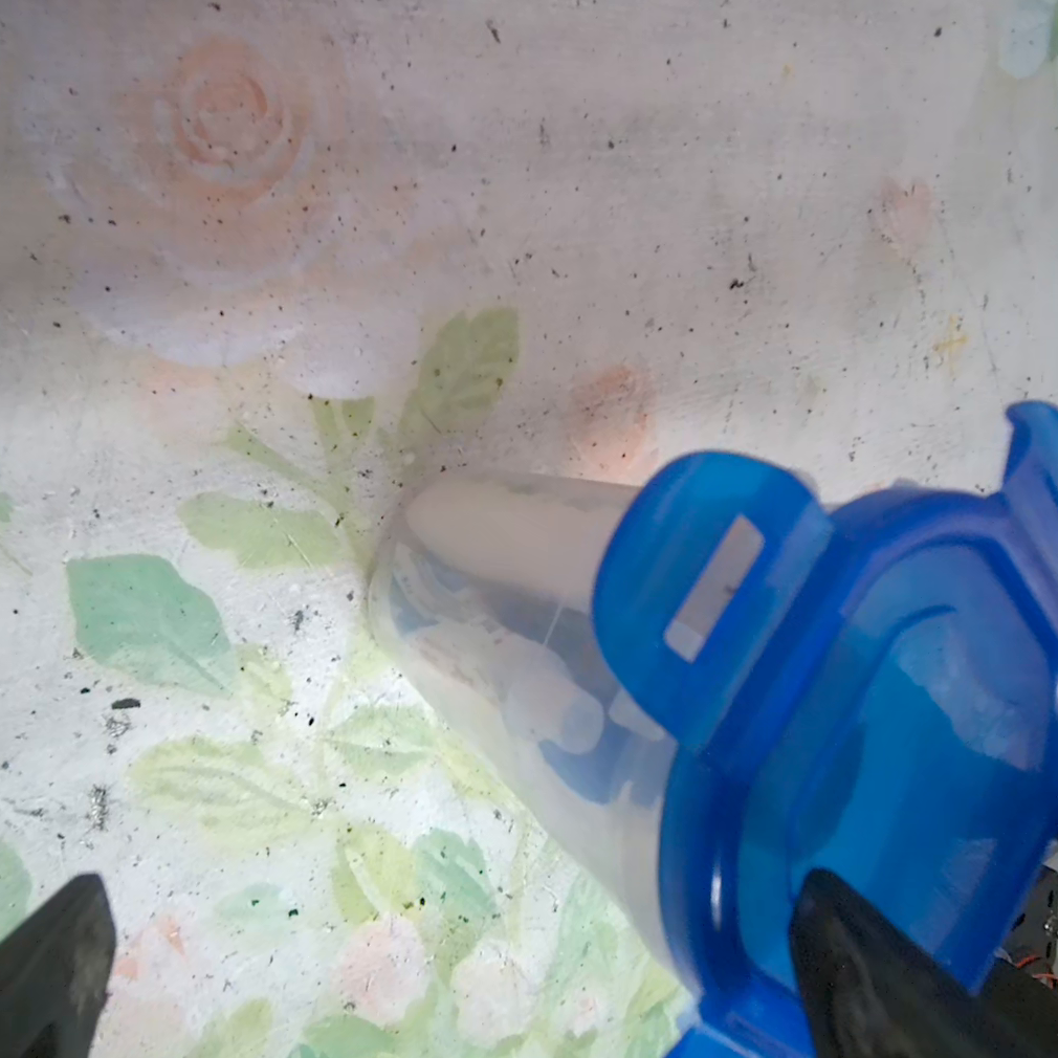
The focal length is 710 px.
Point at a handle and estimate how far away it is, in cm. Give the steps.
Position in the image: (714, 488)
Endpoints: (627, 691), (765, 463)
Span in pixels = √((765 - 627)² + (691 - 463)²) = 267 px
Actual span ≈ 3.2 cm
Distance from the camera = focal length × actual span / span in pixels = 710 × 3.2 / 267 = 8.5 cm
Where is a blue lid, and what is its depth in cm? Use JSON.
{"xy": [847, 654], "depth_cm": 9.5}
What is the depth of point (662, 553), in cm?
8.7
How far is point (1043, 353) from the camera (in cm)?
36.8
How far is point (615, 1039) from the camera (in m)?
0.295
